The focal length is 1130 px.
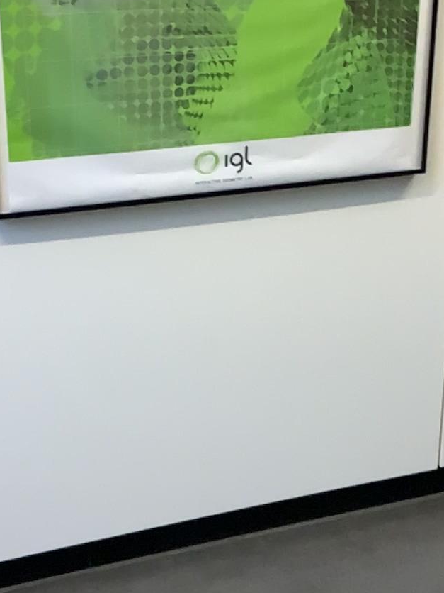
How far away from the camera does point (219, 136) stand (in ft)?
7.22

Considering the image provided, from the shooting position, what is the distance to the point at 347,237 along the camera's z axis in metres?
2.42

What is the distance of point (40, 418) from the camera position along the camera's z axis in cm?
233

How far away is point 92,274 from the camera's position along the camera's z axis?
225 cm

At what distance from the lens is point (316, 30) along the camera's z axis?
2.18 metres

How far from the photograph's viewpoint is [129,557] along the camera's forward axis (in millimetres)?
2531

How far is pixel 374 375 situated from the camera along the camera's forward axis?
8.47ft

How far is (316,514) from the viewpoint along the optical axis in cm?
268
